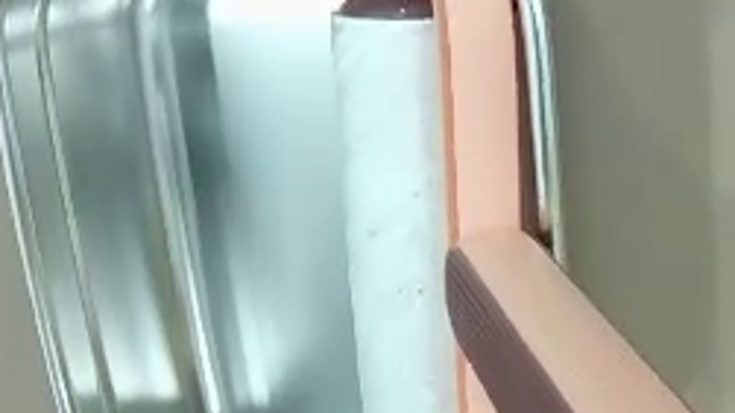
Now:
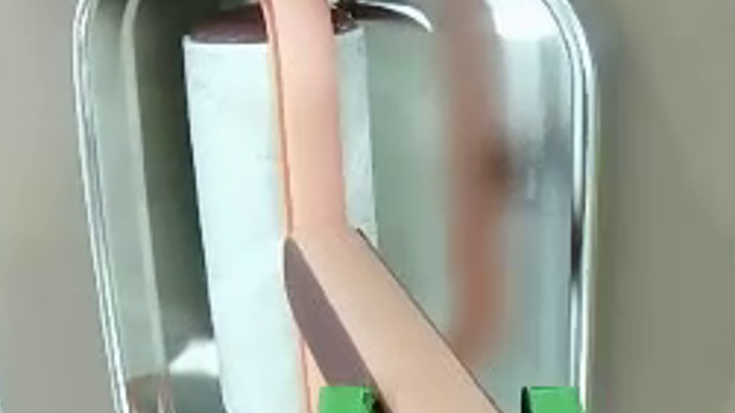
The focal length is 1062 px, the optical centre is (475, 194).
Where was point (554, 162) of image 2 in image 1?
hidden
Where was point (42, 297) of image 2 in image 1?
out of view
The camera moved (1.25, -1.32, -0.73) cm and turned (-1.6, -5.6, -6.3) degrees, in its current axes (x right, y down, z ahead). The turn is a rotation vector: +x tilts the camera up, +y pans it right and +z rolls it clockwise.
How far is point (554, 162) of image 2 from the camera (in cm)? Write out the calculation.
Same point in image 1: hidden, so can't triangulate
Estimated depth ~ 25.9 cm
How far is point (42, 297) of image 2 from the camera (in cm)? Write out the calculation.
Same point in image 1: out of view, so can't triangulate
Estimated depth ~ 34.7 cm
